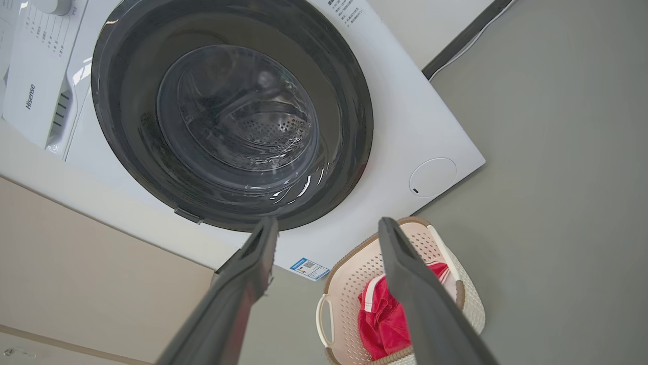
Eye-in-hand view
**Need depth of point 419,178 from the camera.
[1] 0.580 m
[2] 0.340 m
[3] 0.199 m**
[1]

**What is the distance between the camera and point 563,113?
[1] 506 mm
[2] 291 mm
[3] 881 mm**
[1]

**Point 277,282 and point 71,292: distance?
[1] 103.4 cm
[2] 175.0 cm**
[1]

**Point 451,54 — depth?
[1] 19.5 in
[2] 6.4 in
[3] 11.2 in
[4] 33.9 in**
[4]

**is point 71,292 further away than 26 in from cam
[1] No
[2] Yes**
[2]

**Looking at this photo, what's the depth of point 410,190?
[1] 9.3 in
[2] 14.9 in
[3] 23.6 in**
[3]

